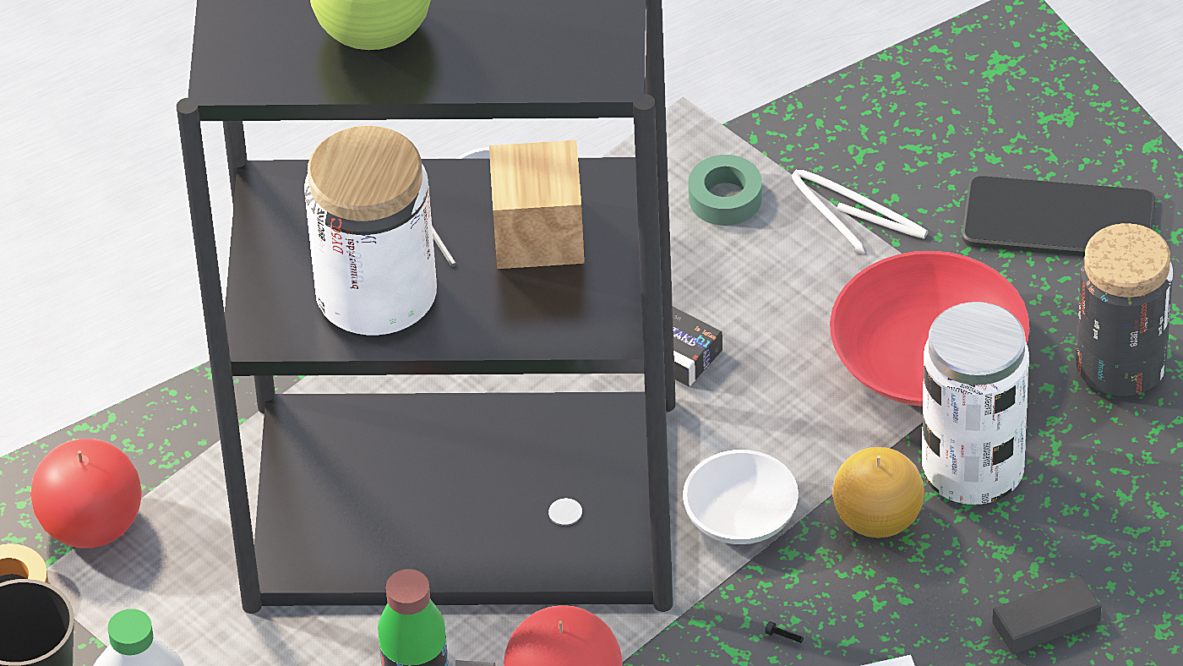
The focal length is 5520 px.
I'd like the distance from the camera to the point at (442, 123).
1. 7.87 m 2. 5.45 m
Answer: 2. 5.45 m
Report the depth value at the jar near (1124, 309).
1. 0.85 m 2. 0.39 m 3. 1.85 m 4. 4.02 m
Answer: 4. 4.02 m
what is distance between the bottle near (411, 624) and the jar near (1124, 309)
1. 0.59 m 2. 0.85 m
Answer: 1. 0.59 m
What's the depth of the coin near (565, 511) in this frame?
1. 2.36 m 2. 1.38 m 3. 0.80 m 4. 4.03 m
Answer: 4. 4.03 m
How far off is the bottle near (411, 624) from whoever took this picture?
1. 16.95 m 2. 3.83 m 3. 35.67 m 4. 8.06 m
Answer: 2. 3.83 m
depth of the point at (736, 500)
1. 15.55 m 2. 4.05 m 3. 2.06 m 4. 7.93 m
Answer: 2. 4.05 m
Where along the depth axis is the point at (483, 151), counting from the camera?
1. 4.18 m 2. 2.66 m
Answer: 1. 4.18 m
